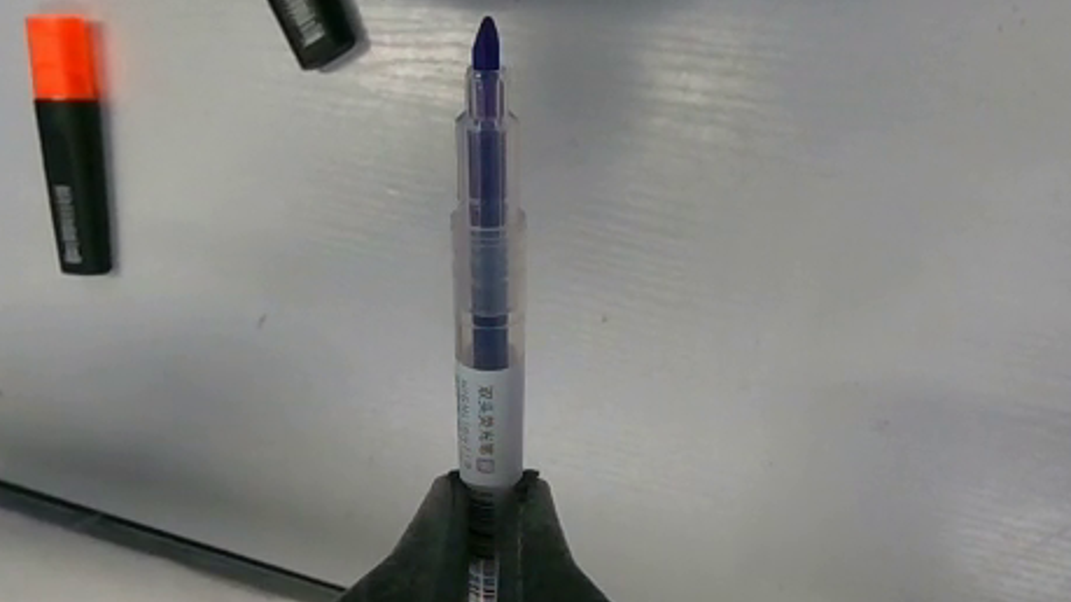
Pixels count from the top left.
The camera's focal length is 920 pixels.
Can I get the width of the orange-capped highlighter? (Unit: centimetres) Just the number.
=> 2.4
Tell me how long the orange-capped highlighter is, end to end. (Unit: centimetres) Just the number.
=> 10.4
